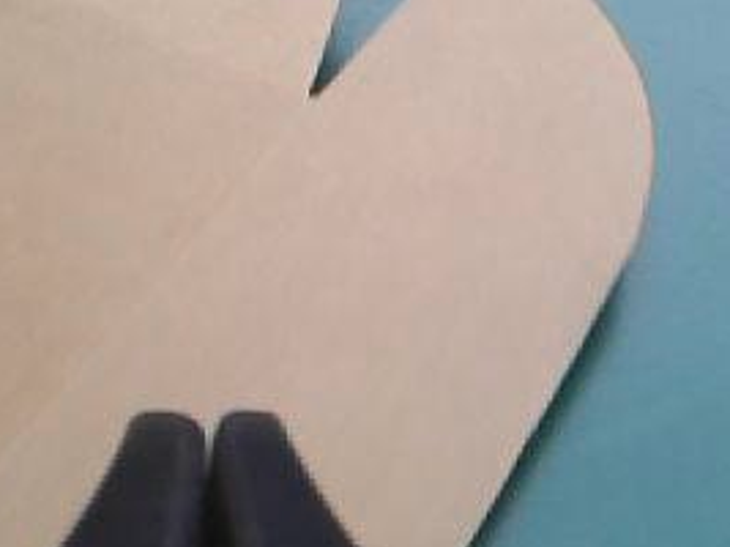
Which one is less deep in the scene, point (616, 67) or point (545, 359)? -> Point (545, 359)
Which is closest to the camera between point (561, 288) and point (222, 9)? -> Point (561, 288)
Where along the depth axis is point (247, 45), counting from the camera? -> 43.6 centimeters
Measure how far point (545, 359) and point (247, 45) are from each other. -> 14.6 centimeters
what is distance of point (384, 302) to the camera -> 36.3 centimeters
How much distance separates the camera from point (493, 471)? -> 33.7 centimeters
